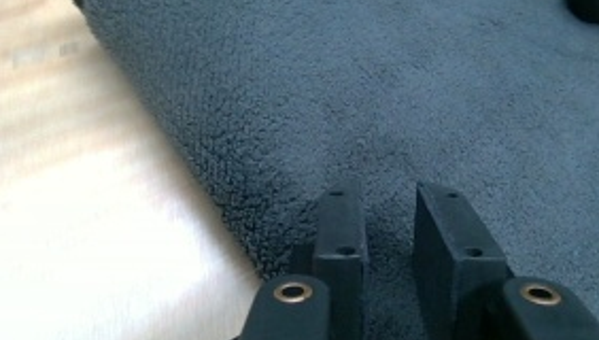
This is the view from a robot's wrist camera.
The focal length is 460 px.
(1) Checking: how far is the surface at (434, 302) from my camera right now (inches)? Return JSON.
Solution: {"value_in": 3.1}
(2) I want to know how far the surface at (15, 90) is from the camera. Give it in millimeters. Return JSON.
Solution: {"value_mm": 127}
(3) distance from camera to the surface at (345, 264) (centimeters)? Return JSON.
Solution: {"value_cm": 7.2}
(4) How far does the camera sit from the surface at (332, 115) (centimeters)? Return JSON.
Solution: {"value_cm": 11.5}
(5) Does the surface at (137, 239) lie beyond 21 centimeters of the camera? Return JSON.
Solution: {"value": false}
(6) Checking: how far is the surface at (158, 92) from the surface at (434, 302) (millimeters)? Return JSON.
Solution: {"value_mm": 74}
